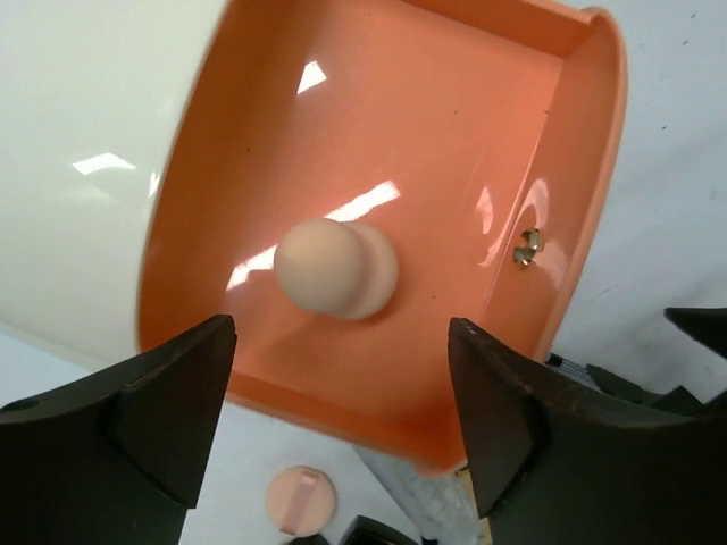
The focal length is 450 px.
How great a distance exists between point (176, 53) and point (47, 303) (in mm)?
88

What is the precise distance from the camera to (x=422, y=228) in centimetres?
19.3

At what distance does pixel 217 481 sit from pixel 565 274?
1.163 ft

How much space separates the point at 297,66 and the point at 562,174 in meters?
0.12

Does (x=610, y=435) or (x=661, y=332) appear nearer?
(x=610, y=435)

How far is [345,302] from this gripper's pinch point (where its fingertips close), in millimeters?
22

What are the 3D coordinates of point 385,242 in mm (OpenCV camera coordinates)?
(12, -14, 178)

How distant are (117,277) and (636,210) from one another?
0.38m

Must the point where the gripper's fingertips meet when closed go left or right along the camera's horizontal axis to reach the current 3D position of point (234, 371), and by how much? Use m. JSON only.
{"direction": "left", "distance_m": 0.046}

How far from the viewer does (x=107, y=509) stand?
77 mm

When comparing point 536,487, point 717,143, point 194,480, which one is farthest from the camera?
point 717,143

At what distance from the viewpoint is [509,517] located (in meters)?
0.09

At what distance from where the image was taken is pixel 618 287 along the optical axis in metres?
0.36

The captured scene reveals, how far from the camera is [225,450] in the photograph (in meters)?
0.38

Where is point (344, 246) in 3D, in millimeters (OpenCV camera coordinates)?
(-4, -11, 162)

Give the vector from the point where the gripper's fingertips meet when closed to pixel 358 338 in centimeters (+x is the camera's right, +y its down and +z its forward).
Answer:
(0.7, 1.0, 4.7)

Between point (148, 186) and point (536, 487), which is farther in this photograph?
point (148, 186)

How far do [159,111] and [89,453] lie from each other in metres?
0.09

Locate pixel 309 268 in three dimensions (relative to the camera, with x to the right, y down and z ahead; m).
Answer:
(-0.016, -0.003, 0.161)

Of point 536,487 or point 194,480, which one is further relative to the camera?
point 194,480

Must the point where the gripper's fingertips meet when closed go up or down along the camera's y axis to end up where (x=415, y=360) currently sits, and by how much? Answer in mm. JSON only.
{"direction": "down", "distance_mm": 20}

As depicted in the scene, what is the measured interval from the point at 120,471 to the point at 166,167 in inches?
3.18

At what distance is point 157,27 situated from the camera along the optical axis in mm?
124

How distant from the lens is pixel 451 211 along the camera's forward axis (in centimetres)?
19.3

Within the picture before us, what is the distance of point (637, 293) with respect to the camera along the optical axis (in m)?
0.36

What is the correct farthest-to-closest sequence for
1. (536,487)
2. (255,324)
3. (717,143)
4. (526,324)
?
(717,143) → (255,324) → (526,324) → (536,487)

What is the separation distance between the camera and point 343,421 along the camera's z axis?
18.5 cm
